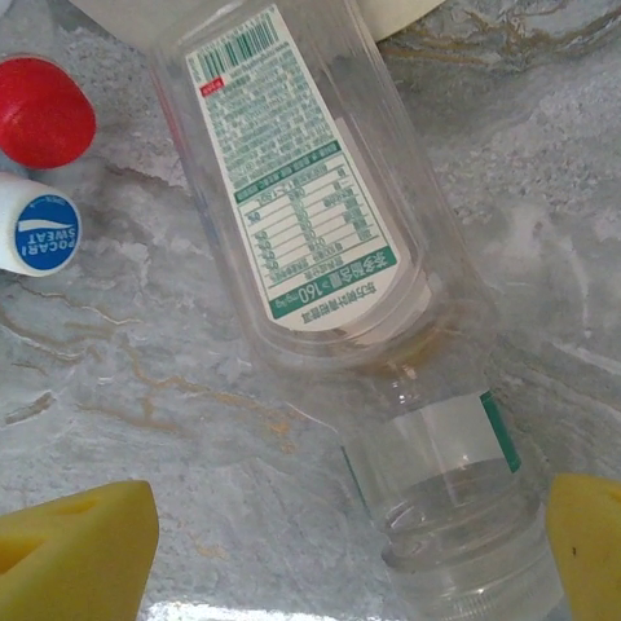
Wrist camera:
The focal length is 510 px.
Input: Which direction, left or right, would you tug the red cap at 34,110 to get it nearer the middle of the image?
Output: right
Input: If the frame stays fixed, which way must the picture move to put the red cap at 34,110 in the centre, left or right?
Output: right
